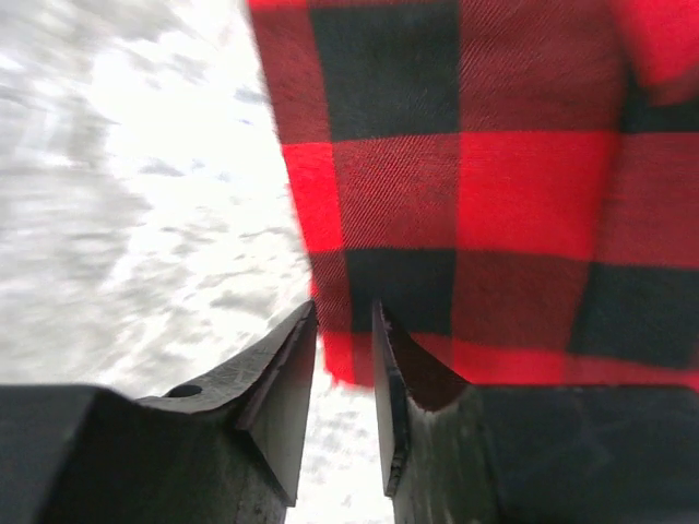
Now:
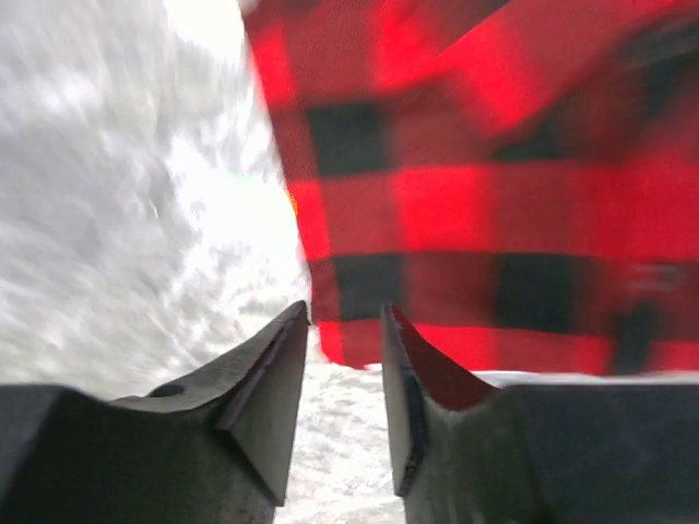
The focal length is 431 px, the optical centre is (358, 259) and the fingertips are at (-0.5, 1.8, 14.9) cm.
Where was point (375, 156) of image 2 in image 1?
[425, 104]
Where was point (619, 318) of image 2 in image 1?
out of view
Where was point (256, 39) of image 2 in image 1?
out of view
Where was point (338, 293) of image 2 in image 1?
[348, 296]
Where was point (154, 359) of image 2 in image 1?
[99, 359]
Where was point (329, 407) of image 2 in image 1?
[328, 418]
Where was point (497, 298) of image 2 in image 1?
[581, 320]
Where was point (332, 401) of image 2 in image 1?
[333, 412]
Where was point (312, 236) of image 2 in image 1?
[316, 219]
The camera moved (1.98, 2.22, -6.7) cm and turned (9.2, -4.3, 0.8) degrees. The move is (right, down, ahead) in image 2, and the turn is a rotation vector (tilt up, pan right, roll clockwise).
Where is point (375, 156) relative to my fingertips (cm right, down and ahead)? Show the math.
In image 1: (425, 104)
Lens distortion: small
With the camera's turn undone = (425, 104) rotated by (-9.2, 4.3, -0.8) degrees = (453, 176)
Parallax in x = 453 − 375 = 78 px
Pixels from centre = 453 − 358 = 95 px
Depth = (focal length × move right − pixels from centre × move ahead) / parallax = (431 × 1.98 − 95 × (-6.7)) / 78 = (853.38 − (-636.5)) / 78 = 1489.88 / 78 = 19.1 cm
Right of the camera = (x − centre x) × depth / focal length = (375 − 358) × 19.1 / 431 = 0.8 cm
Down from the camera = (y − centre y) × depth / focal length = (156 − 259) × 19.1 / 431 = -4.6 cm
Offset = (right, down, depth) − fingertips = (0.8, -4.6, 19.1) − (-0.5, 1.8, 14.9) = (1.3, -6.4, 4.2) cm
Is that point where the fingertips would close? no
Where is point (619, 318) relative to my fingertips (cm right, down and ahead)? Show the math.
In image 1: out of view, so can't triangulate
Depth by eye ≈ 18.2 cm
Right of the camera ≈ 11.2 cm
Down from the camera ≈ 2.5 cm
Offset = (right, down, depth) − fingertips = (11.2, 2.5, 18.2) − (-0.5, 1.8, 14.9) = (11.7, 0.7, 3.3) cm
Is that point where the fingertips would close? no
